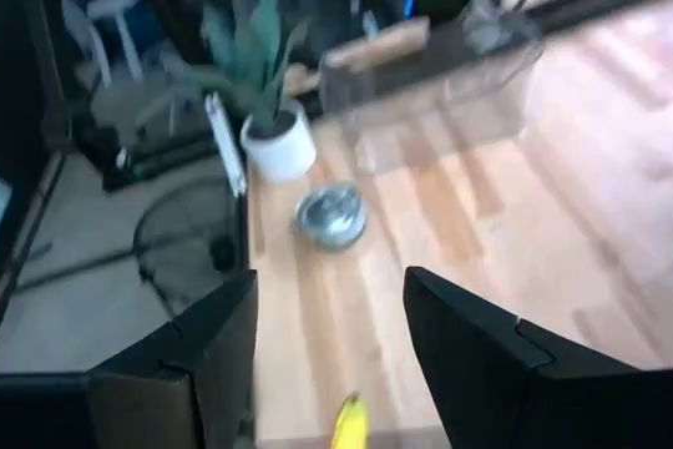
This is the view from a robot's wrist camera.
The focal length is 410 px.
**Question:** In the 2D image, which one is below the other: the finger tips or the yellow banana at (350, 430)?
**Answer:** The yellow banana at (350, 430)

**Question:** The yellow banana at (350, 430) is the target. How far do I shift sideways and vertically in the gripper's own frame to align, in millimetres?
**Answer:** Right 24 mm; down 173 mm

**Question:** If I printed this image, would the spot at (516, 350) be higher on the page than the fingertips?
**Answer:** No

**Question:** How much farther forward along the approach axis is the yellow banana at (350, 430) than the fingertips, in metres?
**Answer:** 0.112 m

